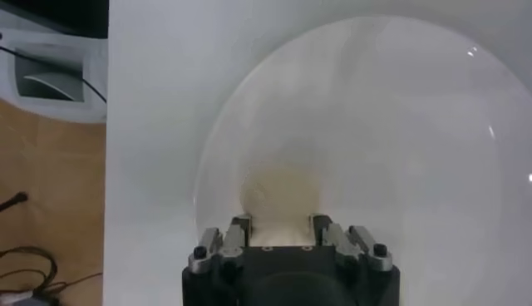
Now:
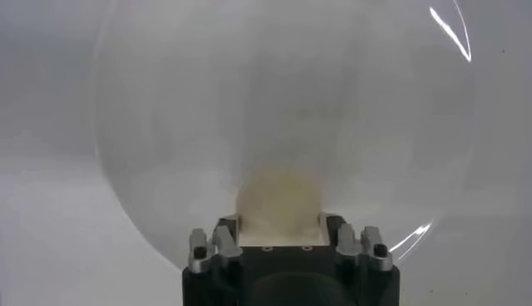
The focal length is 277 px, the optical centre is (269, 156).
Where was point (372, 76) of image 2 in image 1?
[445, 168]
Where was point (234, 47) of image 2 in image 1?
[316, 148]
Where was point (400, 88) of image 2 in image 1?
[473, 178]
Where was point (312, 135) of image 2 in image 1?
[388, 225]
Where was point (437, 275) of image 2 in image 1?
out of view
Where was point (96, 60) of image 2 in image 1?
[194, 163]
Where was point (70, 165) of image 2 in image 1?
[167, 256]
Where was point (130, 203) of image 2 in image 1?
hidden
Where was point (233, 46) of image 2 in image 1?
[315, 147]
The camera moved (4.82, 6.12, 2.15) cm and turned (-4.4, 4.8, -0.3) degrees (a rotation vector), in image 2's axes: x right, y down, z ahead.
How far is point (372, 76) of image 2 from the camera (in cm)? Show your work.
Same point in image 1: (445, 168)
Lens distortion: small
With the camera's turn undone = (445, 168) rotated by (4.4, -4.8, 0.3) degrees = (414, 147)
Disparity in y = 147 - 76 = 71 px
Pixels from centre = 147 - 156 = -9 px
Depth = (focal length · move down - pixels from centre · move ahead) / disparity = (277 · 6.12 - (-9) · 2.15) / 71 = (1695.24 - (-19.35)) / 71 = 1714.59 / 71 = 24.1 cm
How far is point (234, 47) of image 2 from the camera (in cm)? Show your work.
Same point in image 1: (316, 148)
Lens distortion: small
With the camera's turn undone = (316, 148) rotated by (4.4, -4.8, 0.3) degrees = (293, 127)
Disparity in y = 127 - 47 = 80 px
Pixels from centre = 127 - 156 = -29 px
Depth = (focal length · move down - pixels from centre · move ahead) / disparity = (277 · 6.12 - (-29) · 2.15) / 80 = (1695.24 - (-62.35)) / 80 = 1757.59 / 80 = 22.0 cm
